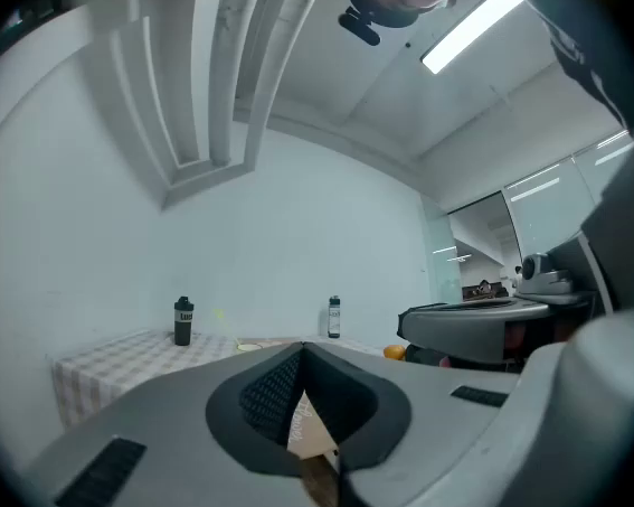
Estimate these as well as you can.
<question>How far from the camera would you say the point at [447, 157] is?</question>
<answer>226 cm</answer>
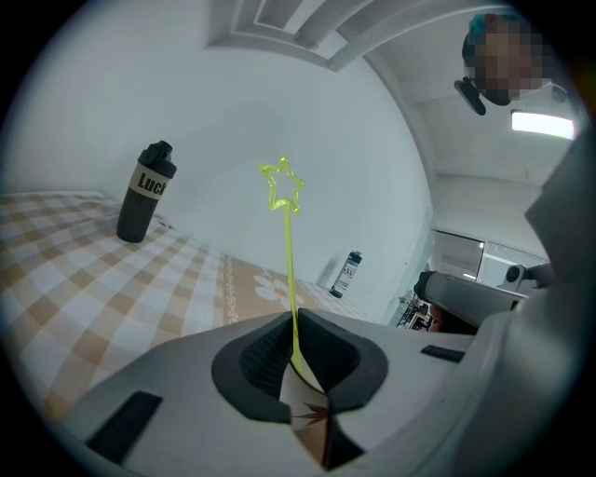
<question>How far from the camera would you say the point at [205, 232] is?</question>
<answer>43 cm</answer>
